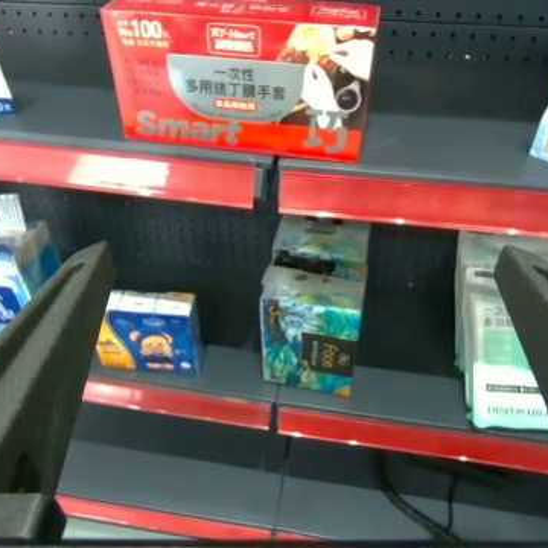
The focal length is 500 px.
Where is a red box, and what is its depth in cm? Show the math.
Pixel: (239, 76)
Edge pixels: (109, 56), (370, 84)
Size in the image = √((370 − 109)² + (84 − 56)²) = 262 px
Real size ≈ 23.4 cm
Depth = focal length × real size ÷ size in the image = 500 × 23.4 ÷ 262 = 44.7 cm
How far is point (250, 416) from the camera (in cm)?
73.9
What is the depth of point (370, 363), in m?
0.80
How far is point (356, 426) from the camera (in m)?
0.72
